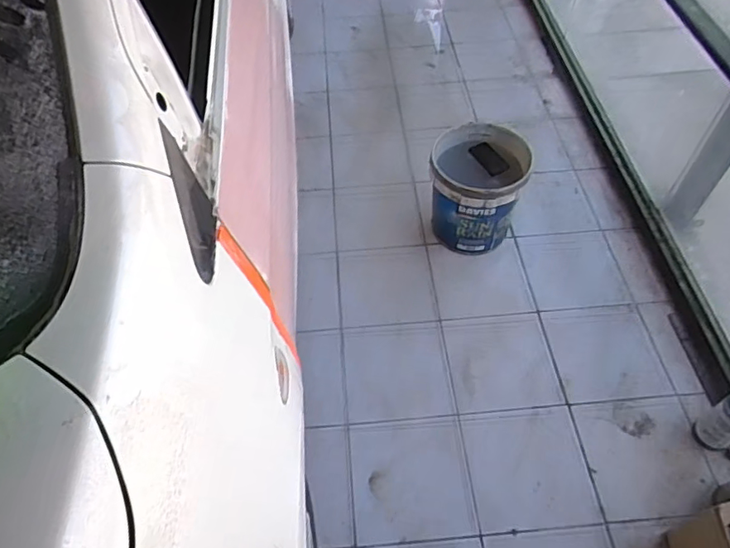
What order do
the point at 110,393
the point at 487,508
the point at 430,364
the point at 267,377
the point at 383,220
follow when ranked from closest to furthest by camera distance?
the point at 110,393
the point at 267,377
the point at 487,508
the point at 430,364
the point at 383,220

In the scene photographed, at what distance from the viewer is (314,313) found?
5.737 ft

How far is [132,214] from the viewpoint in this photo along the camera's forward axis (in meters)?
0.53

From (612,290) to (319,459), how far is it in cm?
108.4

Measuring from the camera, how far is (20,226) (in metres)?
0.51

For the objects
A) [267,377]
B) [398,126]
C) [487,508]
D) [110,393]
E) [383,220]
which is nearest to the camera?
[110,393]

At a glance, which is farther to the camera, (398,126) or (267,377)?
(398,126)

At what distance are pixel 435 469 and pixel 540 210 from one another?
3.674 ft

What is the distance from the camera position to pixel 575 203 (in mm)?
2005

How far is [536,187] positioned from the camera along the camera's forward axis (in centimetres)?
212.1

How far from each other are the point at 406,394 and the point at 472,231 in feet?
1.88

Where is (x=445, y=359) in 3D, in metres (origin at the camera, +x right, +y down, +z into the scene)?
(0.238, 0.252, 1.566)

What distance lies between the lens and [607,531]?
50.28 inches

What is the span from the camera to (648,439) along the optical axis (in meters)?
1.42

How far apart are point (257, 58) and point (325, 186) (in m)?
0.97

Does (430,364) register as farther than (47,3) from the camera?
Yes

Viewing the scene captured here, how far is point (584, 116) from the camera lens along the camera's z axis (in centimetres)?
232.1

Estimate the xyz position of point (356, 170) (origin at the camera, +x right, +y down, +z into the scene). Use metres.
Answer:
(-0.035, -0.420, 2.147)

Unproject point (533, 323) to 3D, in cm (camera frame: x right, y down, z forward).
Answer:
(52.5, 15.3, 165.6)

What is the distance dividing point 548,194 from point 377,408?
1.14m

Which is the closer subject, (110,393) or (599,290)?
(110,393)

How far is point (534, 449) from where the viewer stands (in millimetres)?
1407

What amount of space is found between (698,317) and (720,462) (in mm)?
437
